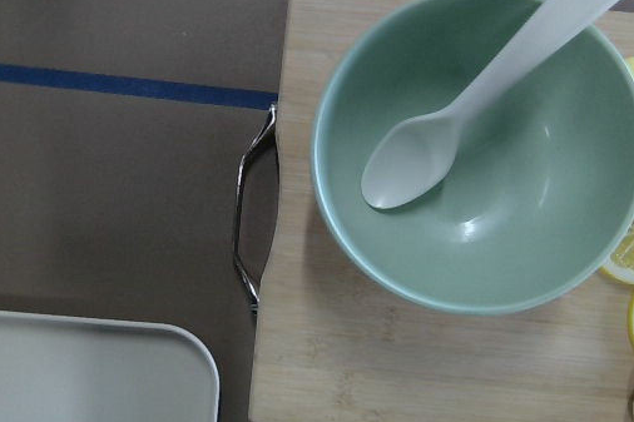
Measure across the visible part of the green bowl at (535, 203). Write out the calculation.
Physical size: about 13.6 cm
Edges: (339, 66), (621, 237)
Size in the image = sqrt((621 - 339)^2 + (237 - 66)^2) = 330 px
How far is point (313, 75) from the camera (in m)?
0.310
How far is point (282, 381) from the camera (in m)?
0.317
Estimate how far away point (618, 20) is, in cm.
30.8
